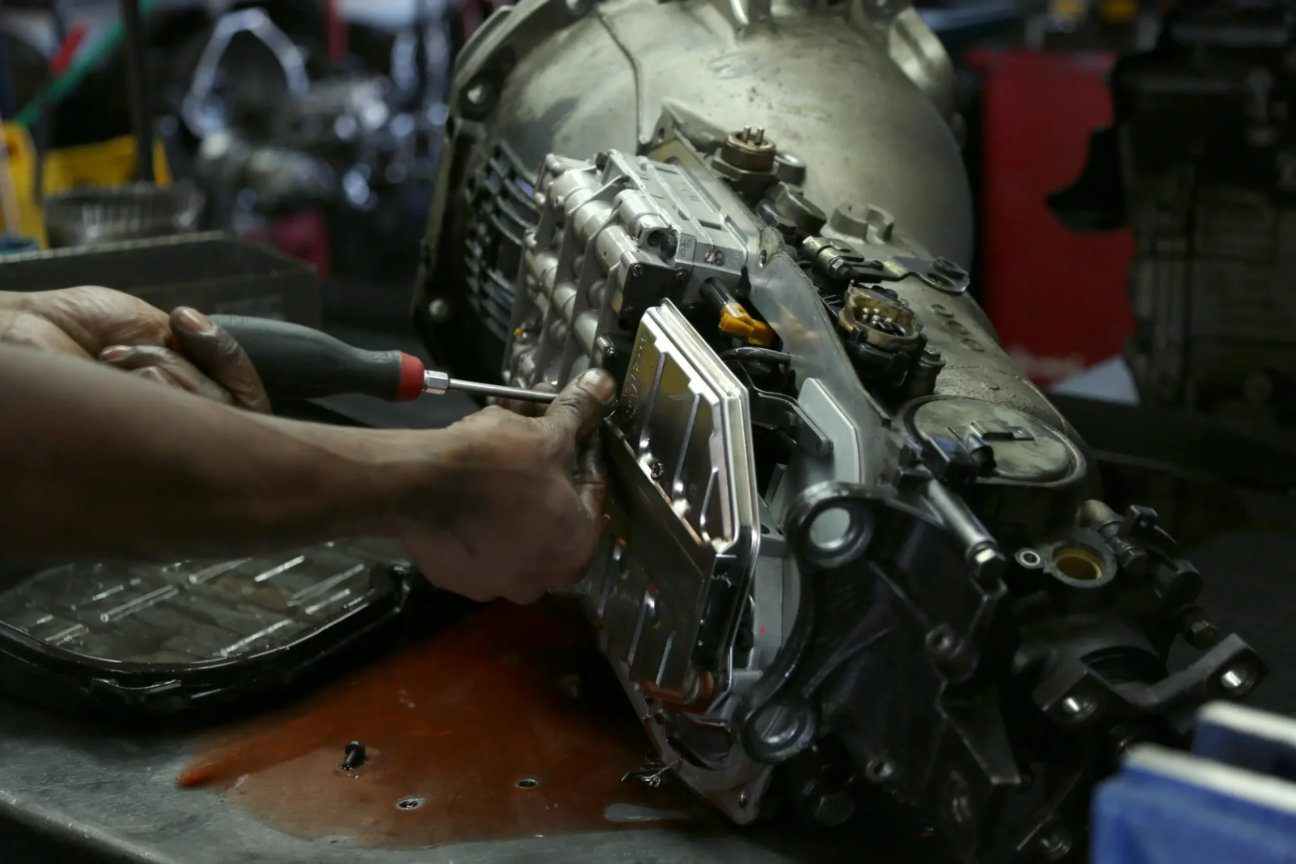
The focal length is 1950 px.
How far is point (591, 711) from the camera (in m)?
0.977
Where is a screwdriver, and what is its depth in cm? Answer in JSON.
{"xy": [343, 367], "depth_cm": 94.4}
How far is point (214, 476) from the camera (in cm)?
75.5
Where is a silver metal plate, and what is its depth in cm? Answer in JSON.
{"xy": [677, 511], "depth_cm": 85.1}
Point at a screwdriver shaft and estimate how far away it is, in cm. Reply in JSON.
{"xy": [481, 389], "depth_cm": 92.9}
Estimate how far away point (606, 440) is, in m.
0.929
